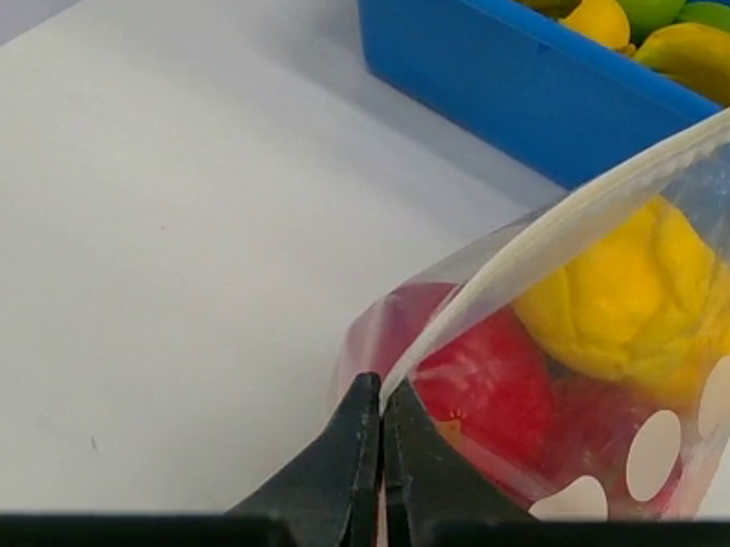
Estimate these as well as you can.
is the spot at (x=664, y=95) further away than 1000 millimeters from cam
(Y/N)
N

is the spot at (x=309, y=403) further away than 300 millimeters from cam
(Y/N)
Y

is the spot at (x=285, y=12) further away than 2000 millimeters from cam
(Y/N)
N

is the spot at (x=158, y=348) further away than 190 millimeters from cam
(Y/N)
Y

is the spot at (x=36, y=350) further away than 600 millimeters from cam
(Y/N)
N

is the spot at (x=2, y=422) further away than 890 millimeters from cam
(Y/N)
N

